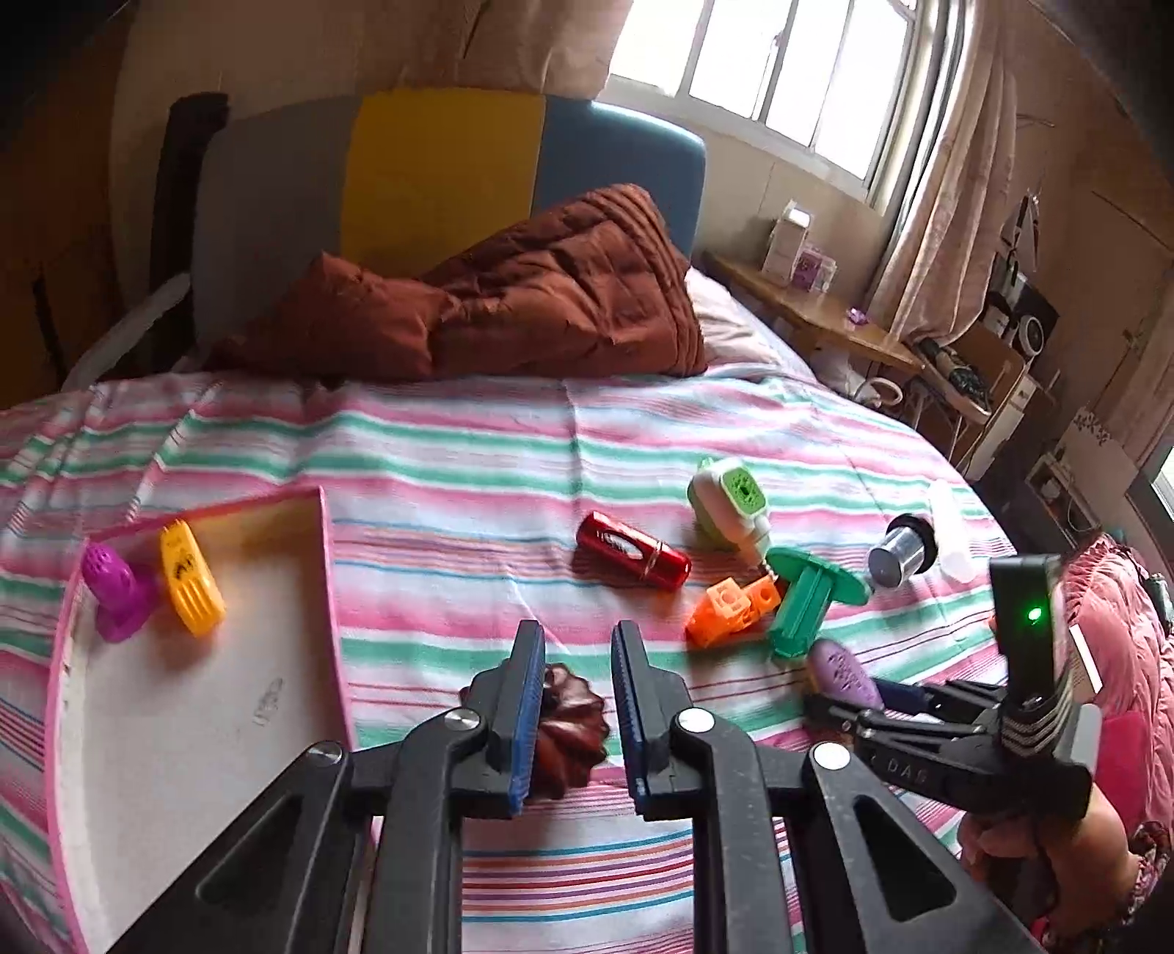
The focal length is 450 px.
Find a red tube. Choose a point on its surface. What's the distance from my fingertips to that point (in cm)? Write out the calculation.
Where the fingertips would meet: pixel (576, 630), depth ≈ 13.1 cm
Red tube: pixel (629, 548), depth ≈ 27.1 cm
Ahead = object depth - fingertip depth = 27.1 - 13.1 = 14.0 cm
Right of the fingertips ≈ 3.2 cm
Down from the fingertips ≈ -1.3 cm
Distance = √(ahead² + right² + down²) = √(14.0² + 3.2² + (-1.3)²) = 14.4 cm
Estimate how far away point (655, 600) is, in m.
0.266
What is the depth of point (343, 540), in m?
0.240
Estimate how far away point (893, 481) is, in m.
0.449
